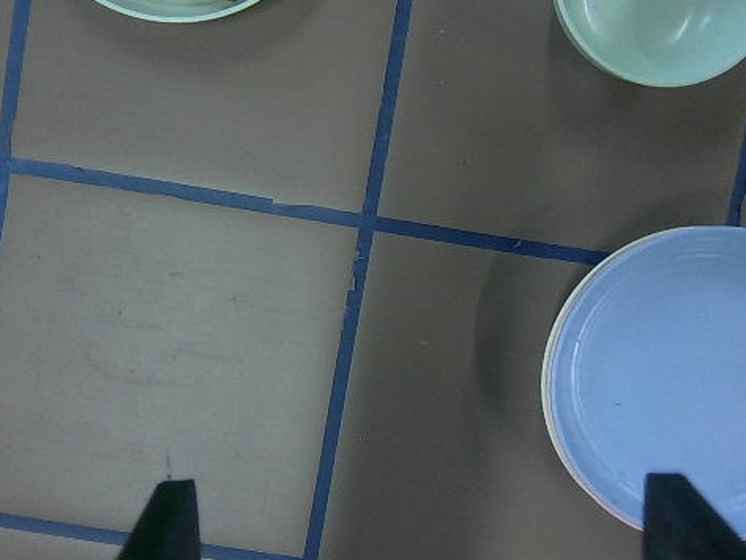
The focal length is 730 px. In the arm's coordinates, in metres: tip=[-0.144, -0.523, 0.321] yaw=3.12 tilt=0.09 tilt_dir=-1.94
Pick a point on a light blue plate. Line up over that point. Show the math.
Light blue plate: pixel (704, 354)
Spot straight below the gripper: (366, 304)
Gap right in the picture ≈ 0.226 m
Gap up in the picture ≈ -0.038 m
Picture right, in the arm's axes = (cos(yaw), sin(yaw)) = (cos(3.12), sin(3.12)) = (-1.000, 0.022)
Picture up, in the arm's axes = (-sin(yaw), cos(yaw)) = (-0.022, -1.000)
Move = gap right * picture right + gap up * picture up = 0.226 * (-1.000, 0.022) + (-0.038) * (-0.022, -1.000) = (-0.225, 0.043) m
Goal = tip + move = (-0.144, -0.523) + (-0.225, 0.043) = (-0.369, -0.480) m
Length of the move = sqrt((-0.225)^2 + 0.043^2) = 0.229 m
Lined up before the move (within 0.02 m)? 0.229 >= 0.02, so no
